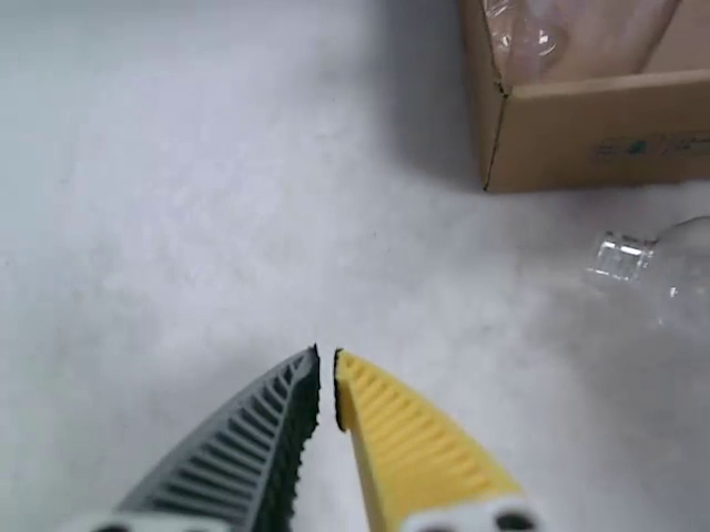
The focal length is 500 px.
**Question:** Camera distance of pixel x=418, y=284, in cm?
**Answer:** 18.1 cm

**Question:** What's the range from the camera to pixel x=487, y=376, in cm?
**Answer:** 16.6 cm

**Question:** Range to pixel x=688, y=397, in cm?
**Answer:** 15.8 cm

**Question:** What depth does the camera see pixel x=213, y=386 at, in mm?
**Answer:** 174 mm

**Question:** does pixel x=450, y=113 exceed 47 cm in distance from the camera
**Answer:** No

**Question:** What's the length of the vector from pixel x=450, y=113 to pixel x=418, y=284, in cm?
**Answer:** 7.8 cm

